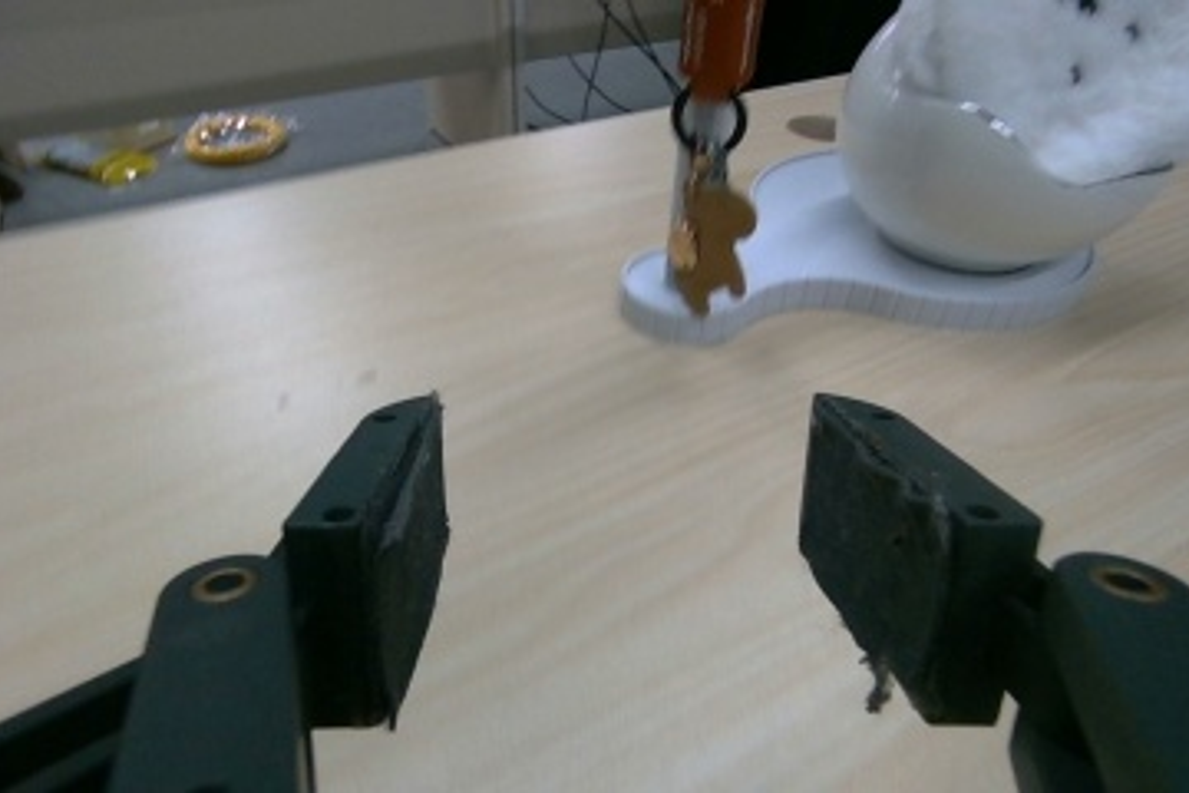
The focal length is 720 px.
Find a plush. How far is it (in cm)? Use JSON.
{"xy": [1124, 80], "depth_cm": 28.0}
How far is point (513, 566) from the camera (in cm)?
21.7
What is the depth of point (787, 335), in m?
0.311
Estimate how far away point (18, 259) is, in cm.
34.9
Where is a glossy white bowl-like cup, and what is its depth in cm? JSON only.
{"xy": [956, 189], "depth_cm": 28.5}
